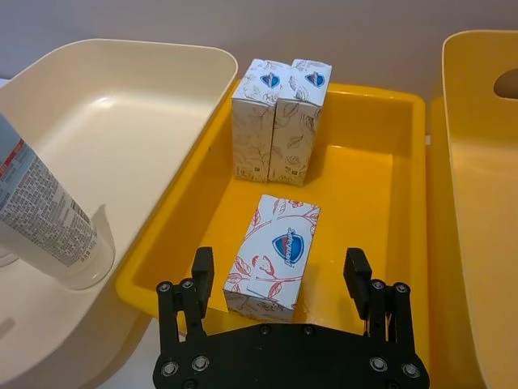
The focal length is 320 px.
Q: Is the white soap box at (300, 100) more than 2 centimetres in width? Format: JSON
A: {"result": true}
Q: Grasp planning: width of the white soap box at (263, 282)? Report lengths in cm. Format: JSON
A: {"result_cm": 3.4}
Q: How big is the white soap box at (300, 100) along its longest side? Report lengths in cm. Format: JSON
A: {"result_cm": 11.1}
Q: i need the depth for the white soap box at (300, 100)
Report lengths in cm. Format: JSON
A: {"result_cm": 24.0}
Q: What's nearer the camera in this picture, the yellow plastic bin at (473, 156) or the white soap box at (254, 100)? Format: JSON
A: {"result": "white soap box"}
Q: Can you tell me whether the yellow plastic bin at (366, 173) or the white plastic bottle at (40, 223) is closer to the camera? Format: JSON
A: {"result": "white plastic bottle"}
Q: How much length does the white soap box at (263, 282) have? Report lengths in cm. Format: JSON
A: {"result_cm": 6.6}
